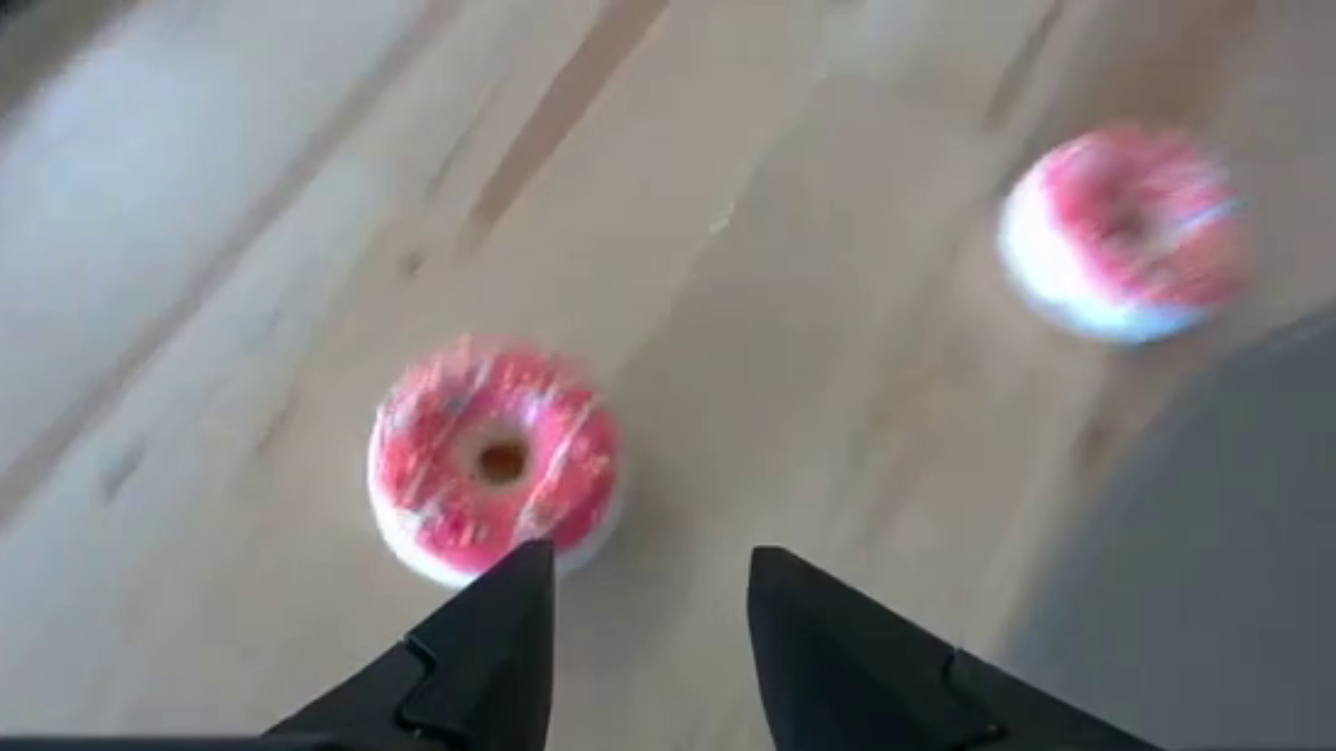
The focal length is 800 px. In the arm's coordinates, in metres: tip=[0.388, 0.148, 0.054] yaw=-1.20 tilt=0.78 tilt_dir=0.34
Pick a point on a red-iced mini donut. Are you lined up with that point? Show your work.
Red-iced mini donut: pixel (495, 458)
Spot straight below the gripper: (645, 654)
Gap right in the image ≈ -0.030 m
Gap up in the image ≈ 0.034 m
Image right, in the arm's axes = (cos(yaw), sin(yaw)) = (cos(-1.20), sin(-1.20)) = (0.362, -0.932)
Image up, in the arm's axes = (-sin(yaw), cos(yaw)) = (0.932, 0.362)
Move = gap right × image right + gap up × image up = -0.030 × (0.362, -0.932) + 0.034 × (0.932, 0.362) = (0.021, 0.040) m
New position = tip + move = (0.388, 0.148) + (0.021, 0.040) = (0.409, 0.188) m
Distance to move = √(0.021² + 0.040²) = 0.045 m
Lined up (within 0.02 m)? 0.045 ≥ 0.02, so no
